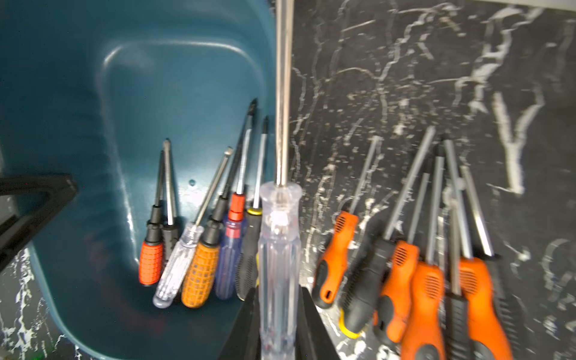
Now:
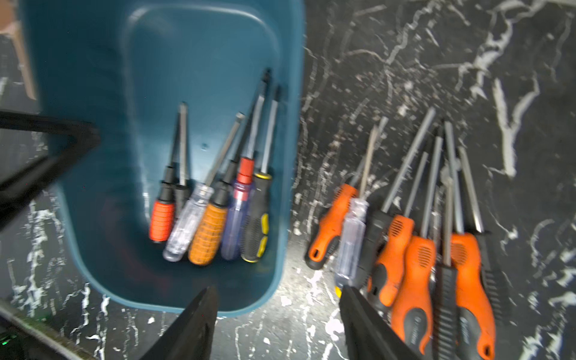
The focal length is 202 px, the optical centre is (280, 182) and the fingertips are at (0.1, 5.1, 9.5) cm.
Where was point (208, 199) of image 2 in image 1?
[198, 240]
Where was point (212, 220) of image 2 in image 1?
[204, 261]
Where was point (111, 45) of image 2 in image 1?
[85, 86]
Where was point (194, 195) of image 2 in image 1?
[183, 236]
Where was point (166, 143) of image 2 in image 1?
[151, 181]
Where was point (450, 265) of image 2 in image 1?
[460, 295]
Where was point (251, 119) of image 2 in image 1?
[239, 153]
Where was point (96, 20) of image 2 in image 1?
[68, 62]
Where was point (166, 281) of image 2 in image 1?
[159, 326]
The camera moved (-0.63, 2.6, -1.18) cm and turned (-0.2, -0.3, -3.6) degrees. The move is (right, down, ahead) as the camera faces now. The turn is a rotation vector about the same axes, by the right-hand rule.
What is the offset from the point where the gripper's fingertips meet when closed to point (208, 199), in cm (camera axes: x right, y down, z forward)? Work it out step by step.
In image 1: (198, 240)
Lens distortion: small, but non-square pixels can throw off triangulation
Estimated depth ≈ 19.3 cm
Right of the camera = (x − centre x) × depth / focal length = (208 − 280) × 19.3 / 202 = -6.9 cm
Down from the camera = (y − centre y) × depth / focal length = (199 − 182) × 19.3 / 202 = 1.6 cm
Offset = (right, down, depth) − fingertips = (-6.9, 1.6, 19.3) − (0.1, 5.1, 9.5) = (-7.0, -3.5, 9.8) cm
If I closed now, would that point be between the fingertips? no
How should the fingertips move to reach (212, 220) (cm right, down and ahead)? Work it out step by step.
In image 1: (204, 261)
Lens distortion: small, but non-square pixels can throw off triangulation
Estimated depth ≈ 19.2 cm
Right of the camera ≈ -6.4 cm
Down from the camera ≈ 3.4 cm
Offset = (right, down, depth) − fingertips = (-6.4, 3.4, 19.2) − (0.1, 5.1, 9.5) = (-6.5, -1.7, 9.7) cm
If I closed now, would that point be between the fingertips? no
